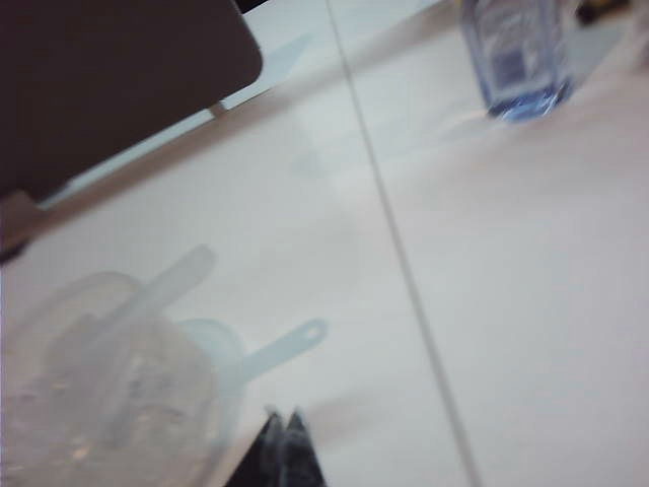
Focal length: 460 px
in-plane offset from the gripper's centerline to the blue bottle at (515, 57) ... Right 13.0 centimeters; up 2.4 centimeters
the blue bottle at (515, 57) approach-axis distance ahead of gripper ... 27.6 centimeters
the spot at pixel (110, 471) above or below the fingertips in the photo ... Below
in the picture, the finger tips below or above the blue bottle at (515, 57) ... Below
